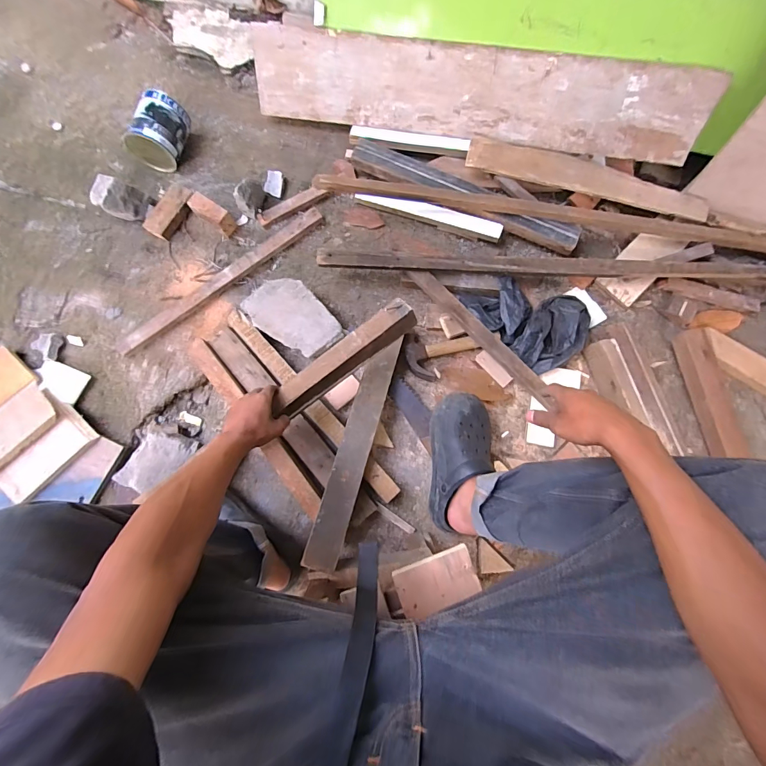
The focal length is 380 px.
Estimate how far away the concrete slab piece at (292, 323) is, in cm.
80.3
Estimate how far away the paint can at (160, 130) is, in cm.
92.5
